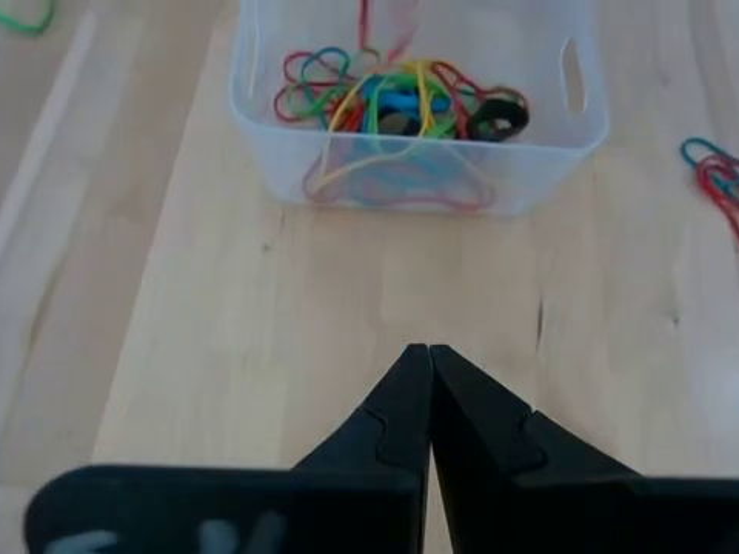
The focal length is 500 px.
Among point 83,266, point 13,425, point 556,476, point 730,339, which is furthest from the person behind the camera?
point 730,339

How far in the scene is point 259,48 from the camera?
0.36 m

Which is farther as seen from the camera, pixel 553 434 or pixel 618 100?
pixel 618 100

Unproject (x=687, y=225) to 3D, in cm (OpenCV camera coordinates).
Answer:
(21.5, -3.5, 33.5)

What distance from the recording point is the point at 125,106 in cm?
33.0

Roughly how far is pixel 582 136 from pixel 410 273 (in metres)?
0.12

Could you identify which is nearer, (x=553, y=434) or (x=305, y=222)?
(x=553, y=434)

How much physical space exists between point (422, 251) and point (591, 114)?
0.12 meters

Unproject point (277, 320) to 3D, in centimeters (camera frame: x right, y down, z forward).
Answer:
(-5.2, 2.5, 28.5)

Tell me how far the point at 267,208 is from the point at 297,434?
5.42 inches

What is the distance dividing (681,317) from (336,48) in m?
0.29

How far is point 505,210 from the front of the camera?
32.4 centimetres

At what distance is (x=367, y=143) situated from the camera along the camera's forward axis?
0.812 feet

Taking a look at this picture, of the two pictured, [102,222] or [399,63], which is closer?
[102,222]

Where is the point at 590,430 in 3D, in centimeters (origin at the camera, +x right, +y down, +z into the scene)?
(12.4, 8.6, 27.7)

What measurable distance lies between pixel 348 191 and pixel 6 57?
0.26m

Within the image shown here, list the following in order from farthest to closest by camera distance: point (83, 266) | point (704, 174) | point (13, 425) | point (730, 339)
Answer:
point (704, 174), point (730, 339), point (83, 266), point (13, 425)

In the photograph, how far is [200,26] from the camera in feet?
1.19

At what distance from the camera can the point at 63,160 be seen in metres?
0.31

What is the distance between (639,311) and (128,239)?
0.31 meters

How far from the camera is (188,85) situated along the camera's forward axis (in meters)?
0.34

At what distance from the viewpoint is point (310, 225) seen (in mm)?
310

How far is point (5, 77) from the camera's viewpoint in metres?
0.33
